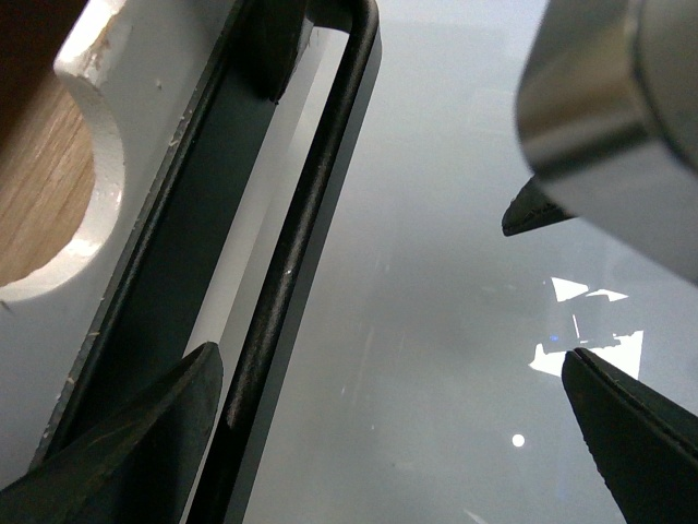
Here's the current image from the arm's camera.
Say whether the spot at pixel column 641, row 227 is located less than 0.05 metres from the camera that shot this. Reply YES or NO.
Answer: NO
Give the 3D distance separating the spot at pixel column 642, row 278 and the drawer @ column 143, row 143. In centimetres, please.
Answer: 25.9
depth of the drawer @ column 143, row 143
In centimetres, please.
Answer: 8.8
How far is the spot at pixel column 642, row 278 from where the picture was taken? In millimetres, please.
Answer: 242
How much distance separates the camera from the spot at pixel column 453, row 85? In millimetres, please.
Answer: 311
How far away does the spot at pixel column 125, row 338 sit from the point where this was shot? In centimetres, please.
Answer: 8.9
